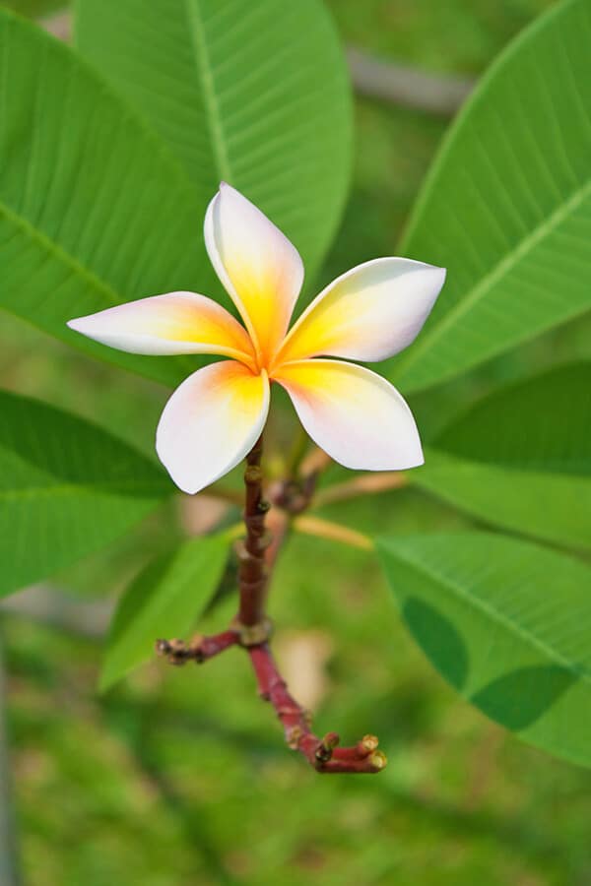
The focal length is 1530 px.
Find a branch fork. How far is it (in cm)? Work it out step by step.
Position in the image: (259, 626)
Edge pixels: (250, 452), (318, 771)
Apparent size = √((318 − 250)² + (771 − 452)²) = 326 px
Real size ≈ 7.2 cm
Distance from the camera = focal length × real size ÷ apparent size = 1530 × 7.2 ÷ 326 = 33.8 cm
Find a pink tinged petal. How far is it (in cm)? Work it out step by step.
Position in the image: (168, 328)
Edge pixels: (70, 320), (247, 334)
Apparent size = √((247 − 70)² + (334 − 320)²) = 178 px
Real size ≈ 3.4 cm
Distance from the camera = focal length × real size ÷ apparent size = 1530 × 3.4 ÷ 178 = 29.2 cm
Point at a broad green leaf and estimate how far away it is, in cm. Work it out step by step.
Position in the image: (163, 602)
Edge pixels: (99, 687), (222, 534)
Apparent size = √((222 − 99)² + (687 − 534)²) = 196 px
Real size ≈ 5.1 cm
Distance from the camera = focal length × real size ÷ apparent size = 1530 × 5.1 ÷ 196 = 39.8 cm
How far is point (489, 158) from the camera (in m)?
0.40
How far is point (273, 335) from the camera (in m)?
0.30
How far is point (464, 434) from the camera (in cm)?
43.3
